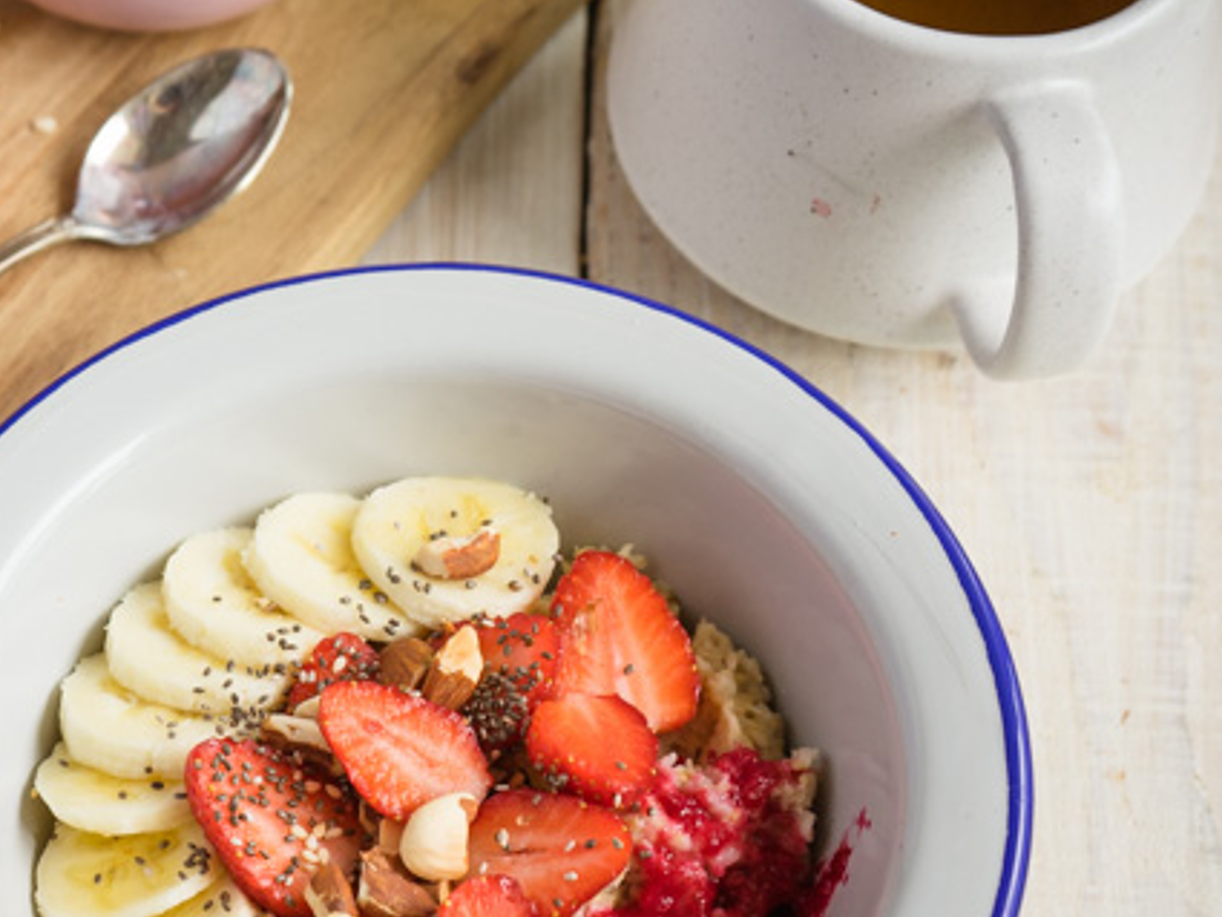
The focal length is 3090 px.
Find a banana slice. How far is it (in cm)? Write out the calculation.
Location: (455, 547)
Edges: (349, 533), (556, 556)
Size in the image = √((556 - 349)² + (556 - 533)²) = 208 px
Physical size ≈ 3.0 cm
Depth = focal length × physical size / size in the image = 3090 × 3.0 / 208 = 44.6 cm
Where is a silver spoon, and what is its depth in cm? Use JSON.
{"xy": [110, 208], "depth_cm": 49.7}
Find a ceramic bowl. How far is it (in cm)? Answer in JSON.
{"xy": [613, 475], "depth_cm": 45.3}
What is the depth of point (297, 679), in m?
0.440
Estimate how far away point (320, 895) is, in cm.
41.9
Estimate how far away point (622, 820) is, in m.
0.427
